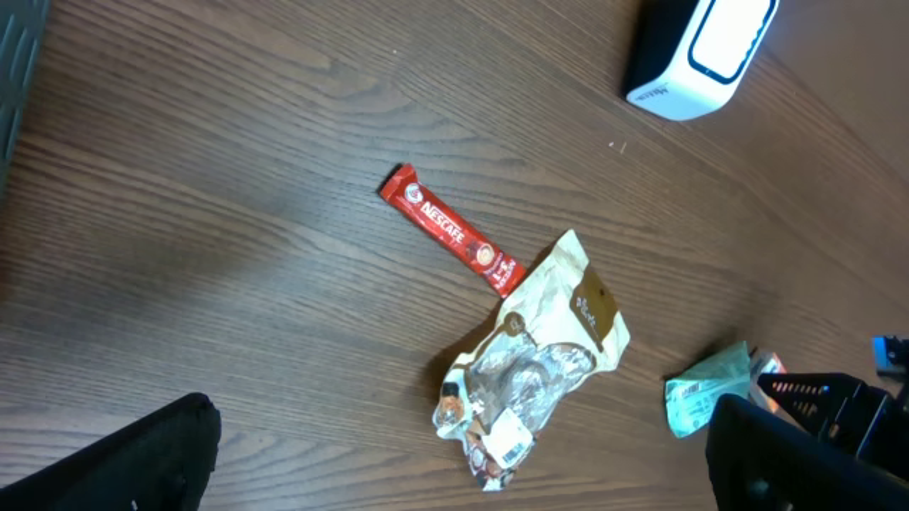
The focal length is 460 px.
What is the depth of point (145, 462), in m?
0.075
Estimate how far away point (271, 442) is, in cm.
35.4
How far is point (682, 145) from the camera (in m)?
0.506
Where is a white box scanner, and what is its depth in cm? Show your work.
Position in the image: (702, 34)
Endpoints: (639, 34), (746, 67)
Apparent span = √((746 − 639)² + (67 − 34)²) = 112 px
Real span ≈ 10.3 cm
Distance = focal length × real span ÷ apparent span = 460 × 10.3 ÷ 112 = 42.3 cm
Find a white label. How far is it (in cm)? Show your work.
Position in the image: (509, 439)
Endpoints: (491, 455), (521, 425)
Apparent span = √((521 − 491)² + (455 − 425)²) = 42 px
Real span ≈ 3.8 cm
Distance = focal length × real span ÷ apparent span = 460 × 3.8 ÷ 42 = 41.6 cm
